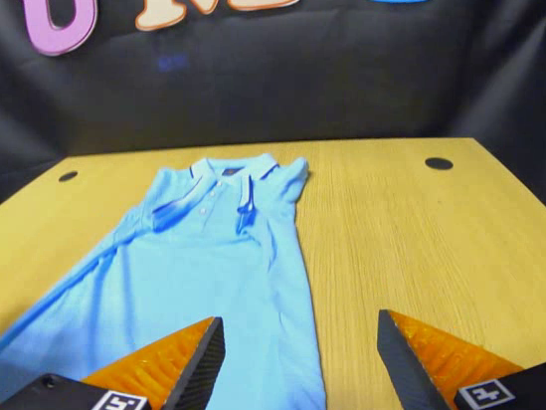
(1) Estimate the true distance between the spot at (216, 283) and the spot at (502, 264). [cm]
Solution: 34.2 centimeters
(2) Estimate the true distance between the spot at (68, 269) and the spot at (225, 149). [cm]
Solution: 45.1 centimeters
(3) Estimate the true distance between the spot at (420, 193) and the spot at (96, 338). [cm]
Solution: 49.5 centimeters
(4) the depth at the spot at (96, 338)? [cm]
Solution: 27.6 centimeters
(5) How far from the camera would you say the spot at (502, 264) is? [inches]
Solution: 12.0 inches
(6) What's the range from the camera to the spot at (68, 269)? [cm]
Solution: 37.5 centimeters
